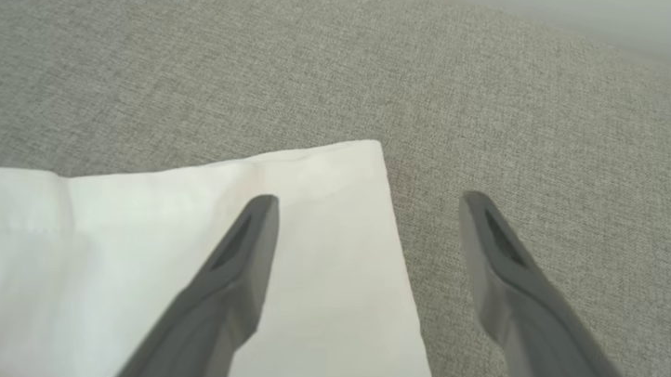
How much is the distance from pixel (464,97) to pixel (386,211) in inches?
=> roughly 2.3 in
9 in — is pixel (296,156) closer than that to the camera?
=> yes
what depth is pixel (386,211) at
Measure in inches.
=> 6.1 in.
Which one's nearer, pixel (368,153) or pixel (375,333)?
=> It's pixel (375,333).
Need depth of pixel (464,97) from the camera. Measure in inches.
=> Looks like 7.0 in.
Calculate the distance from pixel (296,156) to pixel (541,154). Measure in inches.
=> My estimate is 3.6 in.
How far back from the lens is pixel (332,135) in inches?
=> The camera is 6.5 in from pixel (332,135).
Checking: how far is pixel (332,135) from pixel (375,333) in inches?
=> About 2.8 in.
